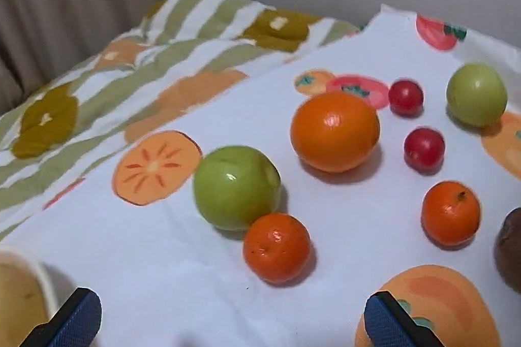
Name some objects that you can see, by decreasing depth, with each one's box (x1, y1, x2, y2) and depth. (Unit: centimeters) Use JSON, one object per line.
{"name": "large orange fruit", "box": [112, 131, 202, 206], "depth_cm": 25.9}
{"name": "small red fruit", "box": [389, 79, 424, 117], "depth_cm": 21.4}
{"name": "small red fruit", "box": [404, 127, 445, 174], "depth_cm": 17.9}
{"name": "large orange fruit", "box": [290, 91, 380, 173], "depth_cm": 17.7}
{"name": "green apple", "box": [447, 62, 508, 127], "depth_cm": 17.5}
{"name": "green apple", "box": [193, 146, 282, 231], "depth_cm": 17.0}
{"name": "large orange fruit", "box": [243, 213, 311, 285], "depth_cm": 15.6}
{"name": "large orange fruit", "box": [421, 181, 481, 248], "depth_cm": 14.1}

